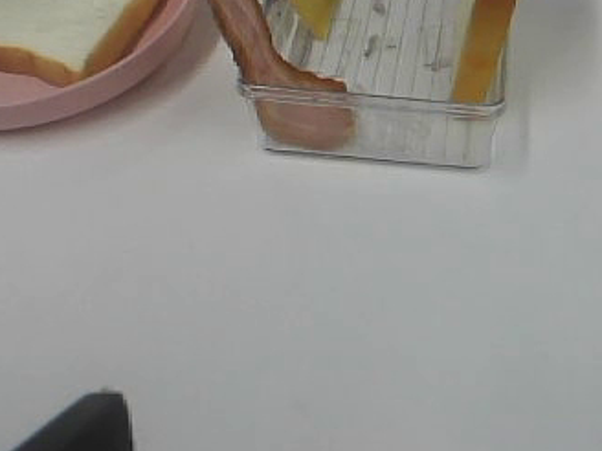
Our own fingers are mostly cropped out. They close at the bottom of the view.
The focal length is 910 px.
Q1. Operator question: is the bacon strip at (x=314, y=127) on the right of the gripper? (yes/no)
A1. no

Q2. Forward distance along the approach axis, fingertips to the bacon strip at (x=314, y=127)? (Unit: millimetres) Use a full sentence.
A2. The approach depth from the fingertips to the bacon strip at (x=314, y=127) is about 346 millimeters.

